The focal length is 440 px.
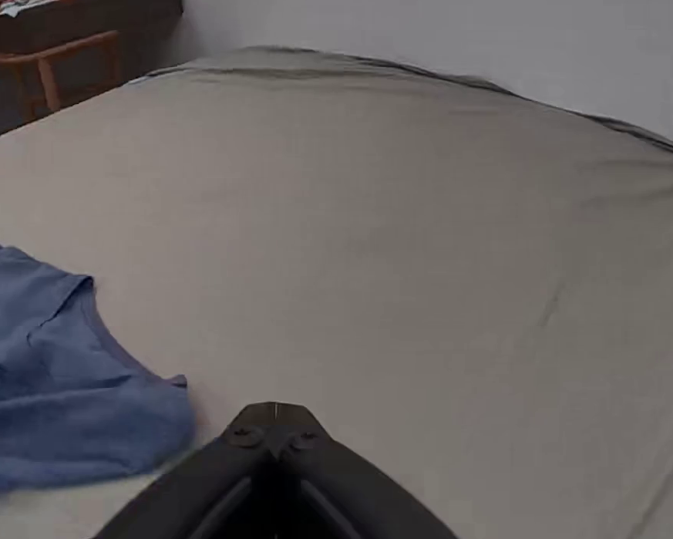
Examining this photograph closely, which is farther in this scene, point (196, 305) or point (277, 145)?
point (277, 145)

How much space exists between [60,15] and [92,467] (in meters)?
1.235

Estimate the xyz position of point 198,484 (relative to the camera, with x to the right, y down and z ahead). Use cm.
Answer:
(-2.5, 4.2, 7.6)

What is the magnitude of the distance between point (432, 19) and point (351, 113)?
414 mm

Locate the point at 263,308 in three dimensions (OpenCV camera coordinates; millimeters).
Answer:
(-66, 36, 396)

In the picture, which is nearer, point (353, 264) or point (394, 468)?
point (394, 468)

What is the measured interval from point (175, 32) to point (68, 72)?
0.430 meters

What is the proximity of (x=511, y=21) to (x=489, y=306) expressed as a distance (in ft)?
2.569

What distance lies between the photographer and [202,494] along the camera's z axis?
7.4 cm

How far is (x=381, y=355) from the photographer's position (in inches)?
14.30

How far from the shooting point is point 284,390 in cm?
33.1

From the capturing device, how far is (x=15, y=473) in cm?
24.0

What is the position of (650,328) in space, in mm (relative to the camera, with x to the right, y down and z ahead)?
(332, 68, 391)

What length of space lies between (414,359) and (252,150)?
0.430 meters

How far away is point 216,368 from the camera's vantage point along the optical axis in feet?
1.121

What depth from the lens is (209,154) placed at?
24.94 inches

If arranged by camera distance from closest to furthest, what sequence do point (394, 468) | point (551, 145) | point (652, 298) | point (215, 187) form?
point (394, 468)
point (652, 298)
point (215, 187)
point (551, 145)

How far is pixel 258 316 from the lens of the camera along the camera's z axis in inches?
15.32

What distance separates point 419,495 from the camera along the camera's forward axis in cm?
27.2

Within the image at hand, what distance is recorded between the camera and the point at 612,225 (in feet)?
1.757

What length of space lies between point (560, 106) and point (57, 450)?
110.6 centimetres

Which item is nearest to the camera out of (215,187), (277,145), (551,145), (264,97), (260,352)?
(260,352)

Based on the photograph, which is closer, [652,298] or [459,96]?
[652,298]
